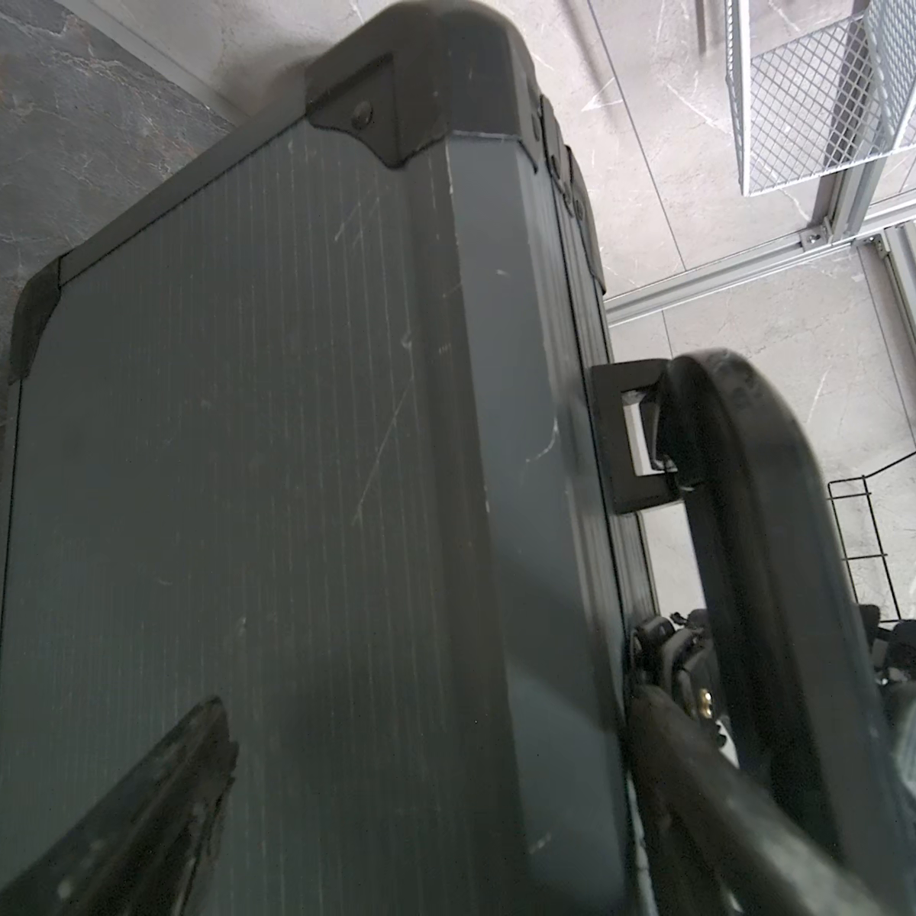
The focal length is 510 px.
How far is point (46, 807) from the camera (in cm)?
15.4
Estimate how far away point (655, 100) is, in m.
0.436
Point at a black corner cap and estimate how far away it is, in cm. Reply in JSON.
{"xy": [430, 74], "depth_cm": 11.5}
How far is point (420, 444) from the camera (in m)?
0.102
